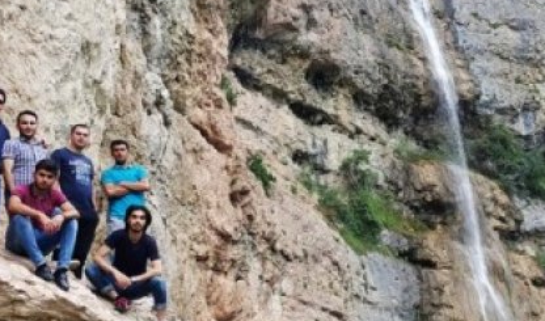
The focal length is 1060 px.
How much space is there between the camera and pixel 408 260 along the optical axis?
22956 millimetres

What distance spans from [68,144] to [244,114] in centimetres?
1043

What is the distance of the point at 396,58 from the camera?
2655 centimetres

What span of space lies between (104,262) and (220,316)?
7.64 meters

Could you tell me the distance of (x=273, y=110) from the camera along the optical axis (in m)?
22.8

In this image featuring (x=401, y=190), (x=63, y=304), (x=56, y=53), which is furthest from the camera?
(x=401, y=190)

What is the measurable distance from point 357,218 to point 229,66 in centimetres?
423

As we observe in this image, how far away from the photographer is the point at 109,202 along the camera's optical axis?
1108 centimetres

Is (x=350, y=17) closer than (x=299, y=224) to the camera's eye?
No

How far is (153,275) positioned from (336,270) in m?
11.3

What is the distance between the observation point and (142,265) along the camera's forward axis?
975 cm

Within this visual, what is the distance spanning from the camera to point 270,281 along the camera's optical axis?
1903 cm

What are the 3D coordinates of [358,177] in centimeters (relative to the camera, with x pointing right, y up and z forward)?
(192, -38, 2369)

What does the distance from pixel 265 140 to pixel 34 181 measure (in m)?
13.4

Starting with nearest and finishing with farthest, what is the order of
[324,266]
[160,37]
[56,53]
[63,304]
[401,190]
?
[63,304] → [56,53] → [160,37] → [324,266] → [401,190]

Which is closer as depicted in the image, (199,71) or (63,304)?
(63,304)

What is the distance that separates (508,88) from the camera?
28.5 metres

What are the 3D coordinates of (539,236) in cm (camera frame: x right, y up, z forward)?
(681, -194, 2678)

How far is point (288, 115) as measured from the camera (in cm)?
2321

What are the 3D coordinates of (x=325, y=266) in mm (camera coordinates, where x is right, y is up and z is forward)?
(1026, -2052, 20410)

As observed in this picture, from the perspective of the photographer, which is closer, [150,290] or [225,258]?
[150,290]

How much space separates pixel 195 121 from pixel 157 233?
12.3 feet

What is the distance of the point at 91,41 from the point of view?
12800 mm
